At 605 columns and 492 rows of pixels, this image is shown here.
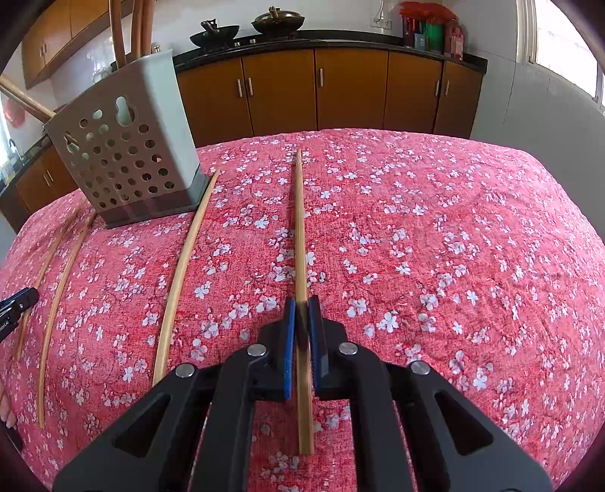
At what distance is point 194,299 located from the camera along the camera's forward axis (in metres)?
0.136

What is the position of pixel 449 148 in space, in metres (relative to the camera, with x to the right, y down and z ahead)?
(0.211, -0.140, 0.266)

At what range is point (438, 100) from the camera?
3.528ft

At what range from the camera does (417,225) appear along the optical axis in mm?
168

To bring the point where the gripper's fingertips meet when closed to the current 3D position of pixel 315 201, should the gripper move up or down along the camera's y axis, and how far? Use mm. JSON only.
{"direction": "up", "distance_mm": 73}

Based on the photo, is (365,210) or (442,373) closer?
(442,373)

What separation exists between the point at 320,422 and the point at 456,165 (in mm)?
303

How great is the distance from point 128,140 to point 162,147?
31mm

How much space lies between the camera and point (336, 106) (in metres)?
1.147

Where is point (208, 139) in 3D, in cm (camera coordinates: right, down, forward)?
(-56.0, -64.1, 121.5)

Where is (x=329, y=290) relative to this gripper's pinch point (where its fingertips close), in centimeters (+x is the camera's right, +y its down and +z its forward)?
(1.5, -1.0, 0.7)

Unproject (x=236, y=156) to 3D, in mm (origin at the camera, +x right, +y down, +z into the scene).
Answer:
(-77, -105, 253)

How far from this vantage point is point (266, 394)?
6.5cm

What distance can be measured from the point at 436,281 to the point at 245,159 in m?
0.223

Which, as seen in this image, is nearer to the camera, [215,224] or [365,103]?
[215,224]

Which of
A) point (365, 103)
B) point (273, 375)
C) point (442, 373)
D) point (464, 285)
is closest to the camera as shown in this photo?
point (273, 375)

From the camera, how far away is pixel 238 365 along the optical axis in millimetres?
69

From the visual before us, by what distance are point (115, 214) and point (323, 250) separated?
21.2 cm

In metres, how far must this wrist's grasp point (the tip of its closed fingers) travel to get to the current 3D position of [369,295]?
0.039

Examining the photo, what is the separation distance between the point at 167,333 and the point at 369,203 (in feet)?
0.581

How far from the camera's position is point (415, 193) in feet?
0.640

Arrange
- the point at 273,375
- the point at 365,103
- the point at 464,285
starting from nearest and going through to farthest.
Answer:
the point at 273,375 → the point at 464,285 → the point at 365,103

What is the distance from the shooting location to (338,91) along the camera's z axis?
1076 mm

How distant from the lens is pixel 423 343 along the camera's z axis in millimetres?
108

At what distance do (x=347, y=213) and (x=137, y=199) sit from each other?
7.49 inches

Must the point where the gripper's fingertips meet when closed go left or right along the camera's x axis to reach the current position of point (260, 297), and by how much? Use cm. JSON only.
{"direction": "left", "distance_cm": 2.6}

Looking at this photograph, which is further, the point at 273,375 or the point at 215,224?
the point at 215,224
